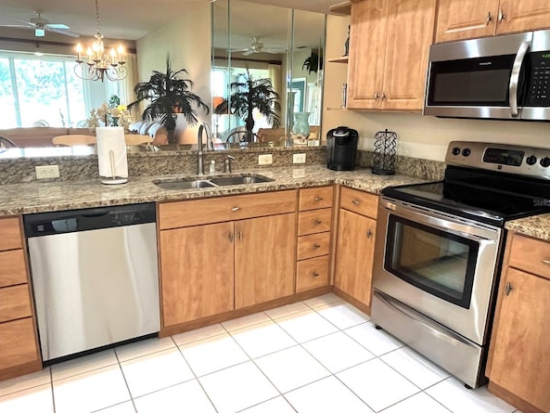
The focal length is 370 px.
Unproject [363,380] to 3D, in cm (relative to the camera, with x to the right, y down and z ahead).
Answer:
(46, 91, 194)

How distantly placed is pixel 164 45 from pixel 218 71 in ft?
2.03

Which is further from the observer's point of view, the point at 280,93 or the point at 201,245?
the point at 280,93

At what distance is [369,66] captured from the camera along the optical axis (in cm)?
257

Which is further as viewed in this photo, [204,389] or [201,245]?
[201,245]

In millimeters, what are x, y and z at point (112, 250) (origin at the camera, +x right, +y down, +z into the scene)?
(-848, 227, 1922)

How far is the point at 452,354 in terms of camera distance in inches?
75.0

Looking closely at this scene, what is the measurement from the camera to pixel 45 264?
1.77 m

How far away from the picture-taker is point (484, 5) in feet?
6.18

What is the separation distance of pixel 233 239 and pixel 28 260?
3.48 feet

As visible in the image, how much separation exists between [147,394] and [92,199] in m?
1.00

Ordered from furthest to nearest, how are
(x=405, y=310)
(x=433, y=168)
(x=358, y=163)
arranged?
(x=358, y=163)
(x=433, y=168)
(x=405, y=310)

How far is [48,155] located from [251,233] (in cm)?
132

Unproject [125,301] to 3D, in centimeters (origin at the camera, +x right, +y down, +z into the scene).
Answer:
(-82, 52, 203)

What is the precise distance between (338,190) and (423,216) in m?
0.75

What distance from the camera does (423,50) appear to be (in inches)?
87.2

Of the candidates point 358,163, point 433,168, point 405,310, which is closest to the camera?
point 405,310

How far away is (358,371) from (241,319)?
0.84 m

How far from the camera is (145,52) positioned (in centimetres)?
344

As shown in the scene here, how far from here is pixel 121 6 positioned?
335 cm

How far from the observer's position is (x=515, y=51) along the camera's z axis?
174cm

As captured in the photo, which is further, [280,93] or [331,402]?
[280,93]

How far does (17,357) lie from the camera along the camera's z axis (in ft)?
5.92
